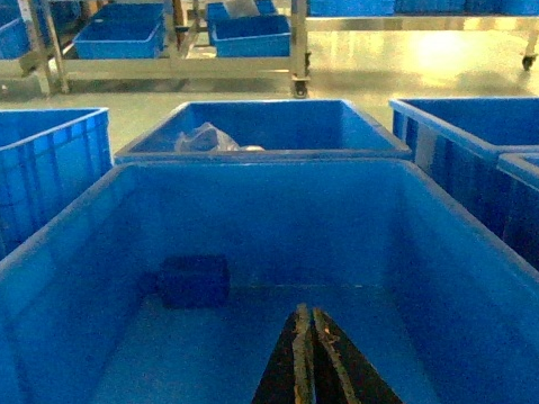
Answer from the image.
<question>Looking at the small dark blue block at (191, 280), how wide is it?</question>
<answer>about 0.076 meters</answer>
<question>how far away is the small dark blue block at (191, 280) from the camera in this shot</question>
<answer>about 0.495 meters</answer>
<question>How far do you reckon the small dark blue block at (191, 280) is from the large blue bin at (33, 286)?</question>
<answer>about 0.216 meters</answer>
<question>Give the depth of the large blue bin at (33, 286) relative to the camera.</question>
<answer>about 0.292 meters</answer>
